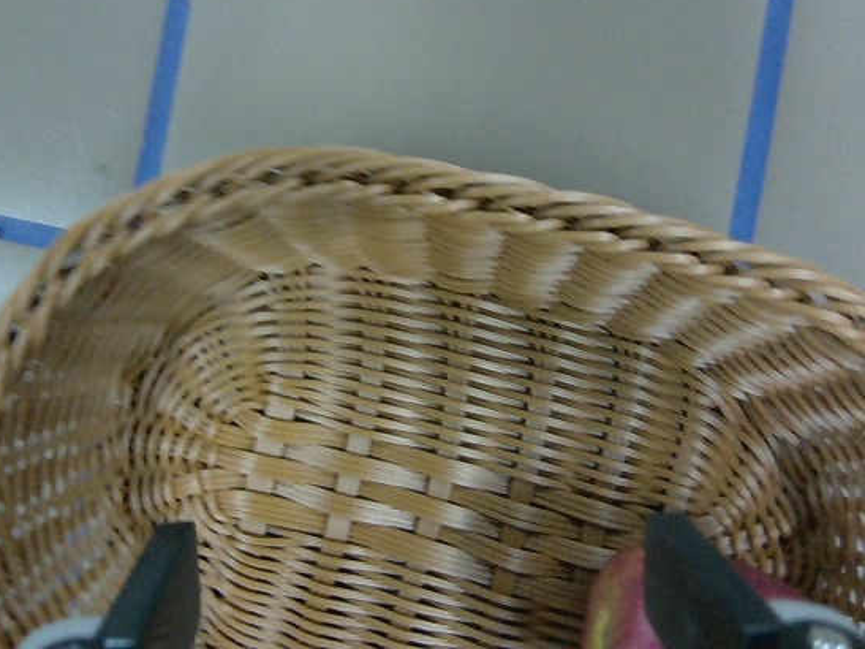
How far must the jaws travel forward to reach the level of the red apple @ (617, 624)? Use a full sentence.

For the fingertips to be even with the red apple @ (617, 624), the arm must advance 0.063 meters.

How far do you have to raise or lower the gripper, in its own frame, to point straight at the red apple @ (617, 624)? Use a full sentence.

The gripper's vertical error to the red apple @ (617, 624), expressed in its own frame, is 0.061 meters down.

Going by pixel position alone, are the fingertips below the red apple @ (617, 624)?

No.

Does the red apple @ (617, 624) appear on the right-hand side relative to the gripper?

yes

